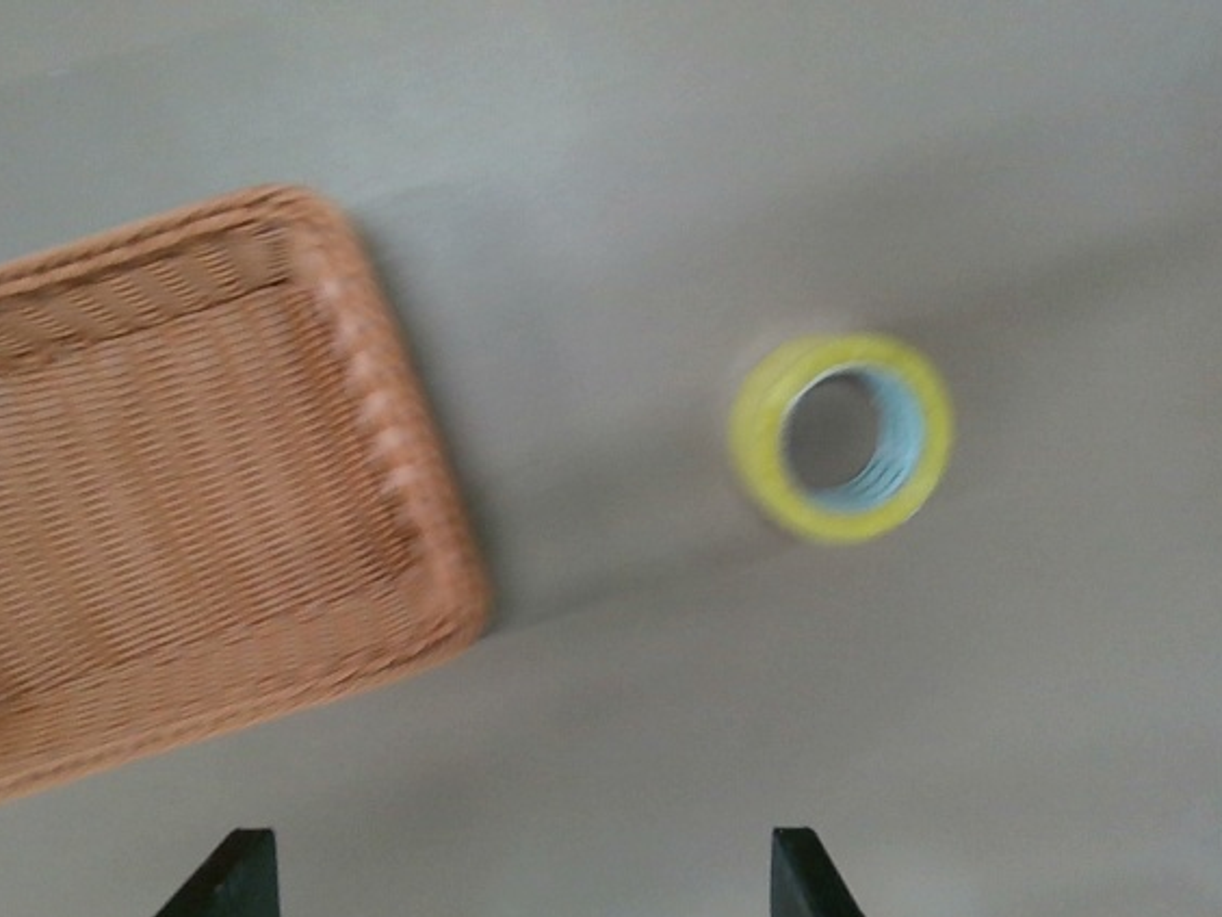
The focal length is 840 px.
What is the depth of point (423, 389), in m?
0.455
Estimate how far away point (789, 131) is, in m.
0.438
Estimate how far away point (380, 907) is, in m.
0.535
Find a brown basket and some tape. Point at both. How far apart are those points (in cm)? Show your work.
Brown basket: at (170, 514), depth ≈ 45.9 cm
Tape: at (854, 510), depth ≈ 45.7 cm
Gap across the image ≈ 37.5 cm
Depth gap = 45.9 - 45.7 = 0.2 cm
Total distance = sqrt(gap across the image^2 + depth gap^2) = sqrt(37.5^2 + 0.2^2) = 37.5 cm
